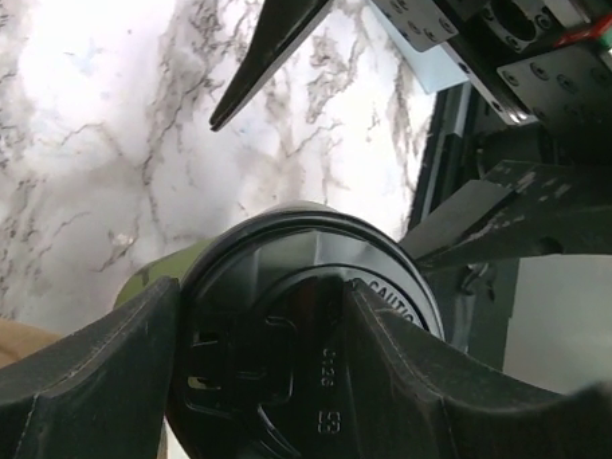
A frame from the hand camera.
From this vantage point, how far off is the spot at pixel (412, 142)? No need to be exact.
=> 42 centimeters.
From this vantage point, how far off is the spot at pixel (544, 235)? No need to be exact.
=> 16 centimeters.
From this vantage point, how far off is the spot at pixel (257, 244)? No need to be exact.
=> 15 centimeters.
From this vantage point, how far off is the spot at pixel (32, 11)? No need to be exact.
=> 23 centimeters.
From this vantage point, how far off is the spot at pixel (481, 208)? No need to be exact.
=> 19 centimeters.
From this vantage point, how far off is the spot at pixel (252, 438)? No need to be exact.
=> 14 centimeters.
